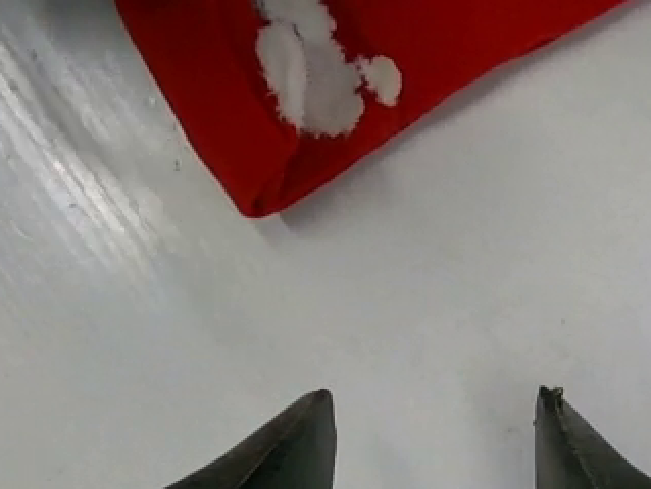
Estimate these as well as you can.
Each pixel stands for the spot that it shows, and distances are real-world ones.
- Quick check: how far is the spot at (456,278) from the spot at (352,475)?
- 2.4 in.
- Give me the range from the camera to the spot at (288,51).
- 8.0 in.
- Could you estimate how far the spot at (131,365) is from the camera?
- 9.0 in.
